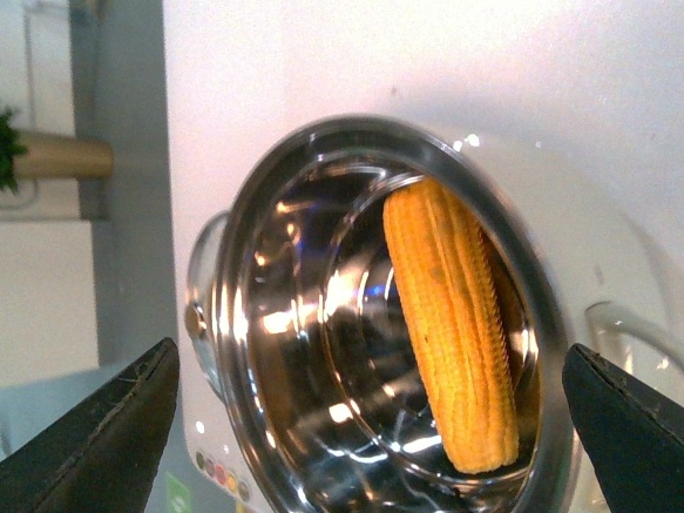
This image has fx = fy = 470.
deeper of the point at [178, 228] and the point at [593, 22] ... point at [178, 228]
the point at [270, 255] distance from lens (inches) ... 13
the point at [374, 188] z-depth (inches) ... 12
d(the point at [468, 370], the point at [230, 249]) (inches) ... 7
